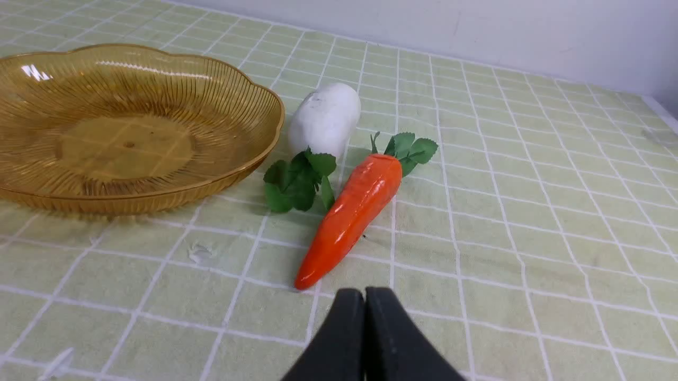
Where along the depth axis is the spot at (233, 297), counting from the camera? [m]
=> Roughly 0.293 meters.
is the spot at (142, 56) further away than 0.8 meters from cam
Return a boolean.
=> False
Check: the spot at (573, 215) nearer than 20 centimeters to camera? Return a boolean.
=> False
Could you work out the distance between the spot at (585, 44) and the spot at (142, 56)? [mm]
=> Roughly 607 millimeters.
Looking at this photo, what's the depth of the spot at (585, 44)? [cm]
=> Roughly 71.3 centimeters.
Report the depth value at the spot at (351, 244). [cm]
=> Roughly 33.2 centimeters.
